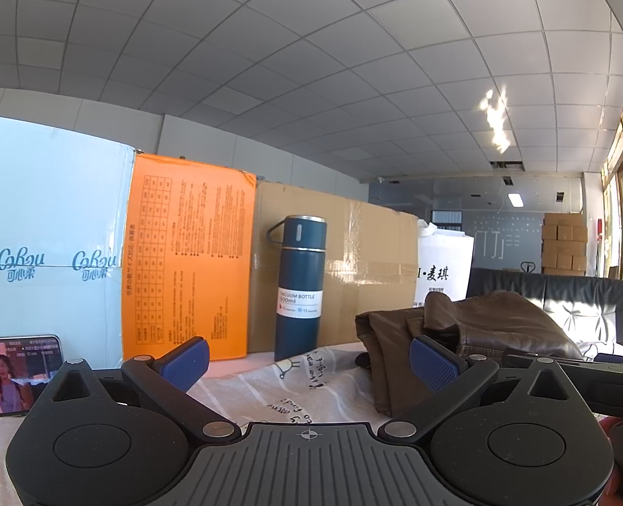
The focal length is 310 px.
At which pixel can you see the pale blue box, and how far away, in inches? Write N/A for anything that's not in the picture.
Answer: (47,235), 9 in
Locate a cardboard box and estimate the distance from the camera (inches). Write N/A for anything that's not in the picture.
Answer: (350,268), 23 in
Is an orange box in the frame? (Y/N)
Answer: Y.
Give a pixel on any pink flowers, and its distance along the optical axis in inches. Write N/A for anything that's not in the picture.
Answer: N/A
